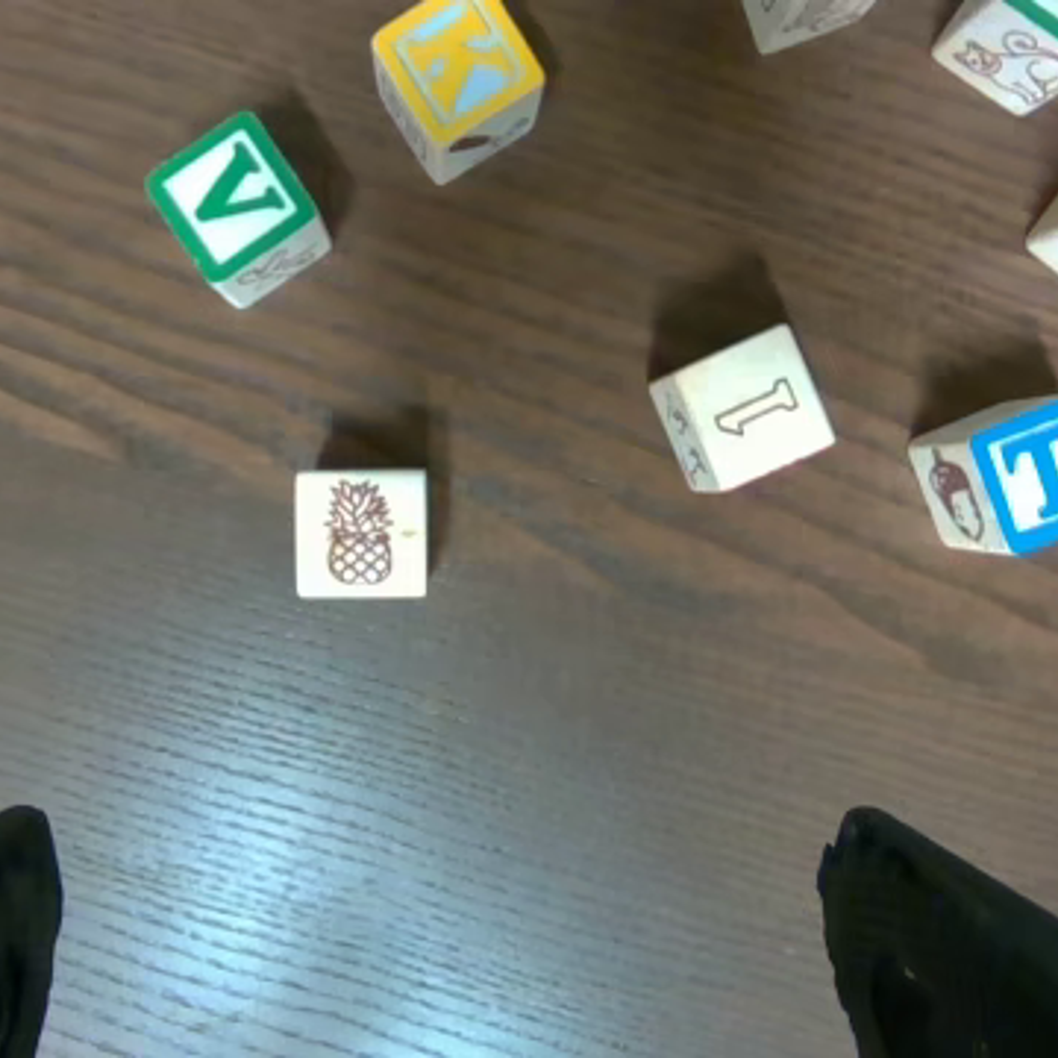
**Would you mind estimating how wide the pineapple block @ [357, 504] is?**
0.030 m

